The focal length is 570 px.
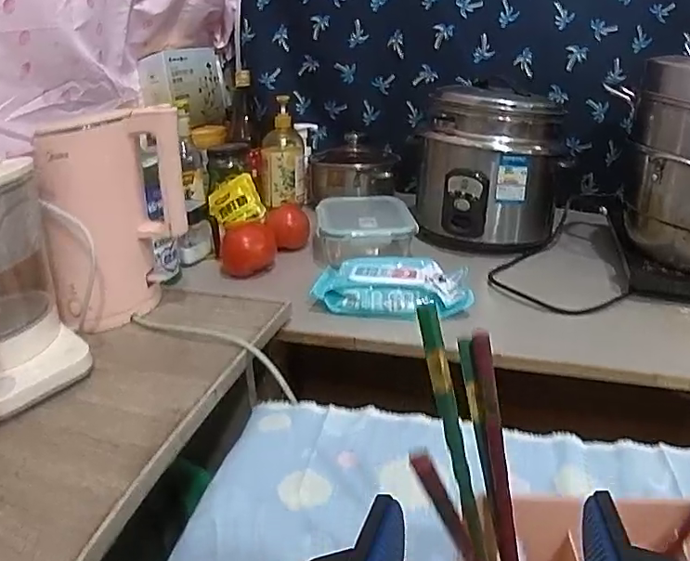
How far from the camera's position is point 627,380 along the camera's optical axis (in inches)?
23.07

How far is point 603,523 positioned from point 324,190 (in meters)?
1.035

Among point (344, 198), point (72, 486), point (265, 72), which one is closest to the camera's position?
point (72, 486)

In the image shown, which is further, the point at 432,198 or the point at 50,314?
the point at 432,198

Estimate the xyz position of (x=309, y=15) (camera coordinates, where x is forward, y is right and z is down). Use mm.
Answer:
(1138, -103, -566)

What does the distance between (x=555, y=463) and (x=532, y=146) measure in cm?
54.5

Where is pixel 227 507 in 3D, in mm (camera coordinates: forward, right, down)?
(435, -103, 178)

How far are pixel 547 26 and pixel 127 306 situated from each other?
2.899ft

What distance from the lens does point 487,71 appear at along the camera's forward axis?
1067mm

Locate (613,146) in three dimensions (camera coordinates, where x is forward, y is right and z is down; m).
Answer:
(1.047, 0.527, -0.288)

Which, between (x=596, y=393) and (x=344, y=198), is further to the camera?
(x=344, y=198)

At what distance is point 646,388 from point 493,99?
1.602ft

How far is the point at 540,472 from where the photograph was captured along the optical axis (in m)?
0.459

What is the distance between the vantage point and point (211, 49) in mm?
1169

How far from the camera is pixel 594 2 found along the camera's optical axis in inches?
36.82

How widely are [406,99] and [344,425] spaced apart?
82.0cm

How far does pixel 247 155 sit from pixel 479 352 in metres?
0.861

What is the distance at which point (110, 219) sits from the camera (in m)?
0.618

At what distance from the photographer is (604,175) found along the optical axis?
108.7 centimetres

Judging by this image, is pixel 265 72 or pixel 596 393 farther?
pixel 265 72

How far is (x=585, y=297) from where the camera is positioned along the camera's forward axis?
2.498 ft

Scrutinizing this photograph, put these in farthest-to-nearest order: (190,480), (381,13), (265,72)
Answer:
(265,72) → (381,13) → (190,480)

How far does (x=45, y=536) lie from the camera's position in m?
0.355
